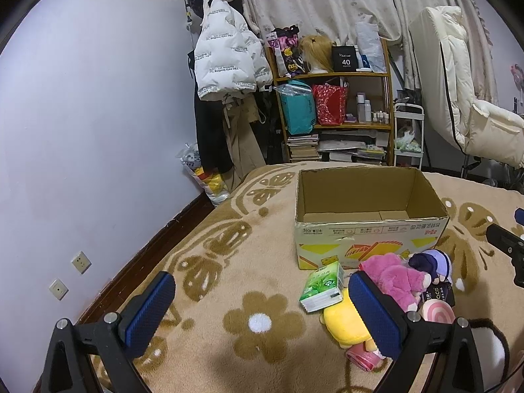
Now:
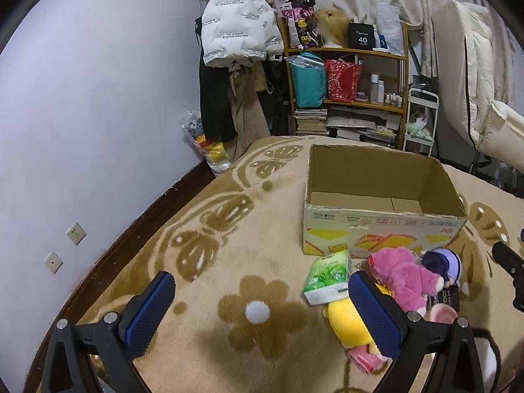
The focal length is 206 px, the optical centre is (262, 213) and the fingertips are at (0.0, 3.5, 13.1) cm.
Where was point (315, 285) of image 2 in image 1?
[310, 293]
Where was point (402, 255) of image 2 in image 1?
[390, 260]
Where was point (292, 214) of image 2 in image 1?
[287, 235]
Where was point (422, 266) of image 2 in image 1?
[409, 267]
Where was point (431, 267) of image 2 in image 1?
[418, 267]
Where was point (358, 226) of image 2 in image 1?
[345, 238]
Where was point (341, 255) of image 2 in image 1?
[332, 266]
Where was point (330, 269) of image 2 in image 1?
[322, 278]
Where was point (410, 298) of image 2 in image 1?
[399, 297]
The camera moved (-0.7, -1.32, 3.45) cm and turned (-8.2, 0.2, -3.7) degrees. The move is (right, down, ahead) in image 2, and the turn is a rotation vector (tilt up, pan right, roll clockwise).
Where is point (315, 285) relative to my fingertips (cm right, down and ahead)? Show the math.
Same point in image 1: (310, 293)
Lens distortion: too large to triangulate
Estimated depth ≈ 22.6 cm
Right of the camera ≈ 6.3 cm
Down from the camera ≈ 8.4 cm
From the fingertips = (right, down, depth) - fingertips = (6.3, 8.4, 22.6) - (0.0, 3.5, 13.1) = (6.3, 4.9, 9.5) cm
Would the fingertips close on that exact spot? no
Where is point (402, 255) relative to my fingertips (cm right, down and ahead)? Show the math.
Same point in image 1: (390, 260)
Lens distortion: too large to triangulate
Estimated depth ≈ 22.5 cm
Right of the camera ≈ 18.9 cm
Down from the camera ≈ 5.7 cm
From the fingertips = (right, down, depth) - fingertips = (18.9, 5.7, 22.5) - (0.0, 3.5, 13.1) = (18.9, 2.2, 9.4) cm
Would the fingertips close on that exact spot? no
